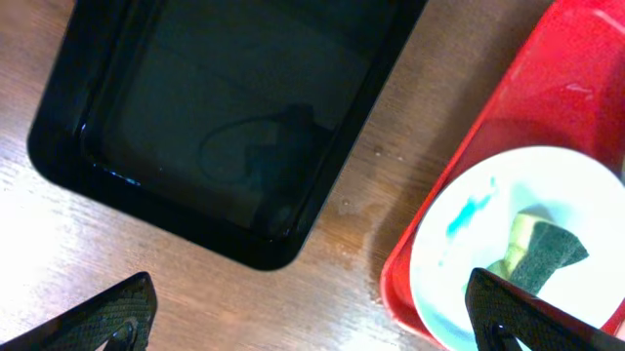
What depth would a depth sensor at the camera report for the spot at column 385, row 316?
27.7 centimetres
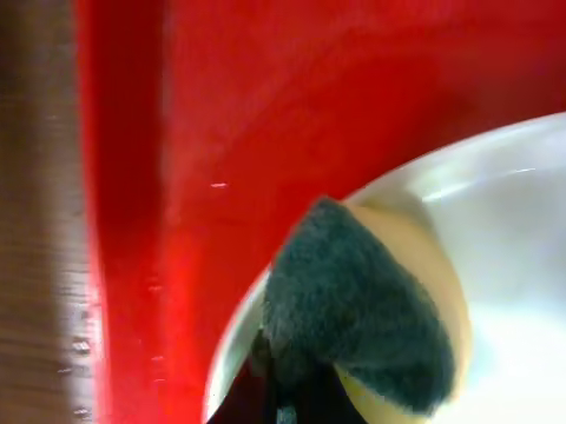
What depth would a depth sensor at the camera report for the spot at column 528, row 251?
9.4 centimetres
